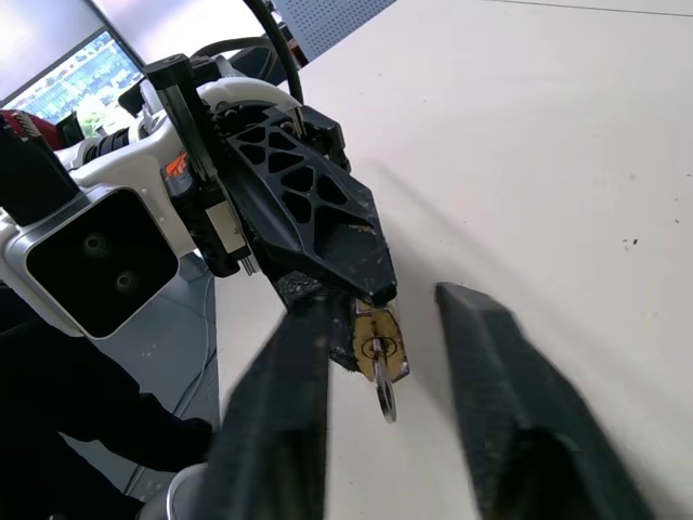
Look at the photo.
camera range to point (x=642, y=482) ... 0.131 m
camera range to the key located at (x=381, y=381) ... 0.100 m
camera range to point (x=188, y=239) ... 0.154 m
